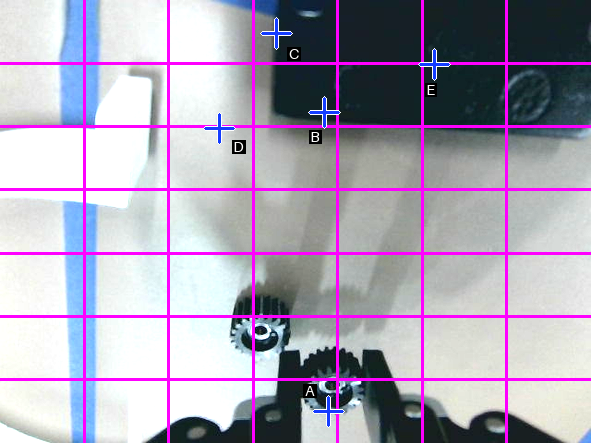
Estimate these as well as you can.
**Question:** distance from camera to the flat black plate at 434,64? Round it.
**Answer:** around 4 inches

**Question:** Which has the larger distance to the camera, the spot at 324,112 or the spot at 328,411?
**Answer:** the spot at 328,411

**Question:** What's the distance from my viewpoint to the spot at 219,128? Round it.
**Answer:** around 5 inches

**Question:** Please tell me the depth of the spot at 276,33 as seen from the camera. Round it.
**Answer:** around 4 inches

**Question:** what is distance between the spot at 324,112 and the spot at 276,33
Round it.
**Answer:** around 1 inch

